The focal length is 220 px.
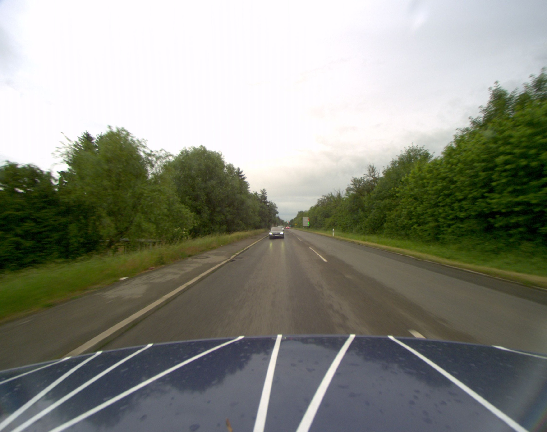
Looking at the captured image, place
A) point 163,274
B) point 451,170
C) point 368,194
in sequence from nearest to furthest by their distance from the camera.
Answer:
point 163,274, point 451,170, point 368,194

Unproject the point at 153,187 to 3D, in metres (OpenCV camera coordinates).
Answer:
(-6.09, -1.42, 11.32)

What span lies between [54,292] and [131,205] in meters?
6.32

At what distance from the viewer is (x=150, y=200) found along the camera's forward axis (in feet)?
33.3

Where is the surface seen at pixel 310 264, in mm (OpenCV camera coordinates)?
(1552, 2039, 8839)

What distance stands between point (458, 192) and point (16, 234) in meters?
21.8

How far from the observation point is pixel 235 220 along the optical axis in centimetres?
2767

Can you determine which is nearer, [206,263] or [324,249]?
[206,263]

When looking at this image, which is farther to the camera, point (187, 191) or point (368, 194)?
point (368, 194)

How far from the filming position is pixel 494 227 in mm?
11300

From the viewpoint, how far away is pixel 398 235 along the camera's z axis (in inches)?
738

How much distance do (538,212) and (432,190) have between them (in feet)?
18.2

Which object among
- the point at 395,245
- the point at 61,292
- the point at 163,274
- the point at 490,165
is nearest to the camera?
the point at 61,292

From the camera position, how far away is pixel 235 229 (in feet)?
91.3

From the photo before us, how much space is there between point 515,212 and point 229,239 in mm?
17829

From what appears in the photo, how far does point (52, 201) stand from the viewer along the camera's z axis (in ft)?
34.9

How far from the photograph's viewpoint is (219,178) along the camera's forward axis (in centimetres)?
2593

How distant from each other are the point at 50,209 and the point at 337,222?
4224 centimetres

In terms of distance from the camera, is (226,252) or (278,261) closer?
(278,261)

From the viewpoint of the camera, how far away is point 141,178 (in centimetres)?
1080

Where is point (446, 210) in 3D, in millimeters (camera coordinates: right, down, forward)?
(10786, -342, 13175)

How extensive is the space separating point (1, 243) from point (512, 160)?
68.7 feet

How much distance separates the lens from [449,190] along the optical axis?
42.0 ft
